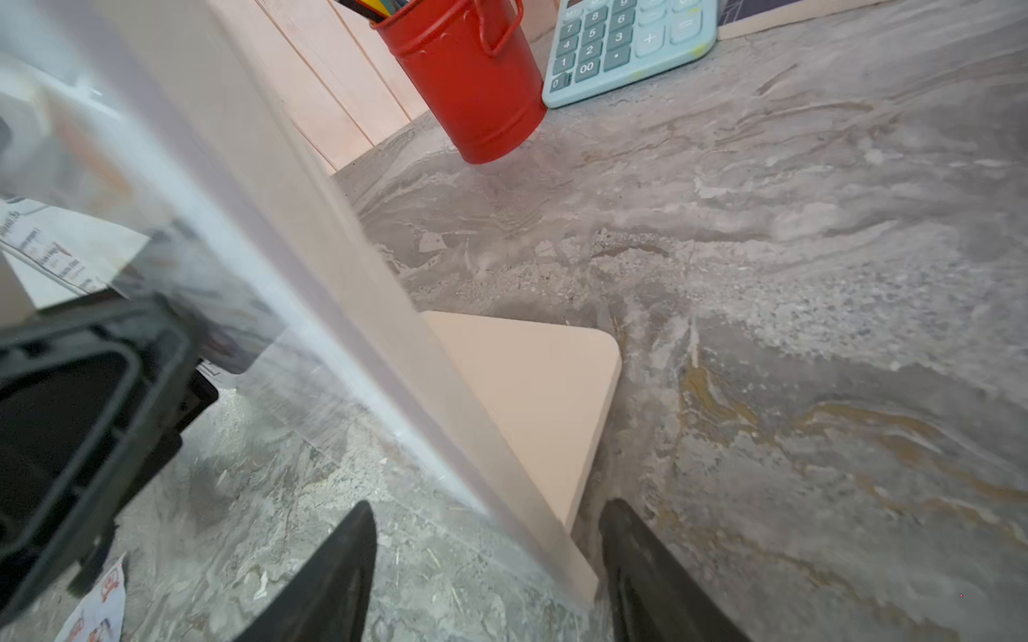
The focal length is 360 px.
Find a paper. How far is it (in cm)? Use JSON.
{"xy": [101, 598], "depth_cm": 31.0}
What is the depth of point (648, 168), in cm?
21.7
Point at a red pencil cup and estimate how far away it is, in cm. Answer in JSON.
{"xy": [458, 45], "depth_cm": 24.4}
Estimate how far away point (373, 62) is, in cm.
43.6
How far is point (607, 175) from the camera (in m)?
0.23
